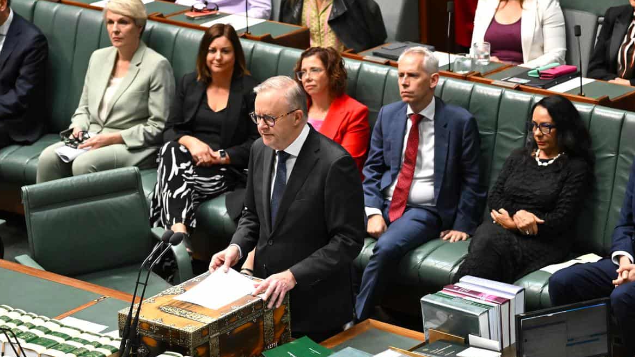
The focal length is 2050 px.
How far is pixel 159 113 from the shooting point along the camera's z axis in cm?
1094

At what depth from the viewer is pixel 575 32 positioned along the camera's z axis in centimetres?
867

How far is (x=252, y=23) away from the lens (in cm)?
1177

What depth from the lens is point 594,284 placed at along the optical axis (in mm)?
8049

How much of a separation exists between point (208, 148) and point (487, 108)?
1523 millimetres

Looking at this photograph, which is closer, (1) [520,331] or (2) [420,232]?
(1) [520,331]

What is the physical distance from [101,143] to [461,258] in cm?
288

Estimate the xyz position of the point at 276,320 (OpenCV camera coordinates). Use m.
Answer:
(-0.12, 0.42, 6.05)

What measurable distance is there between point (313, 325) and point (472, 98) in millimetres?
2946

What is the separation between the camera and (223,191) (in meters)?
10.2

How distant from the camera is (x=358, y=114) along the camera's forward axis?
9.78m

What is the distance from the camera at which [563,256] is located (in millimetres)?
8666

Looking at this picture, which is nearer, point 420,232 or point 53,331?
point 53,331

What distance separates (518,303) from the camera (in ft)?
19.5

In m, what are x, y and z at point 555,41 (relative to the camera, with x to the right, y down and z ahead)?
(1.29, -0.75, 11.12)

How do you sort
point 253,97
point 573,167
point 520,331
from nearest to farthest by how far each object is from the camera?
1. point 520,331
2. point 573,167
3. point 253,97

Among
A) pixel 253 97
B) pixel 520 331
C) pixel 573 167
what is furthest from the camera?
pixel 253 97

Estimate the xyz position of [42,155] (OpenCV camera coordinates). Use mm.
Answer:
(-1470, -121, 10927)

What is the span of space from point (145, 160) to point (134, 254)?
2.35 metres

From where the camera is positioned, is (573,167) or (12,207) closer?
(573,167)

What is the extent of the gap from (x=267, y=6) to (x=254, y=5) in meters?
0.09

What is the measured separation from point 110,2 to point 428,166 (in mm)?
2646

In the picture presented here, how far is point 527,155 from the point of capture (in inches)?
349
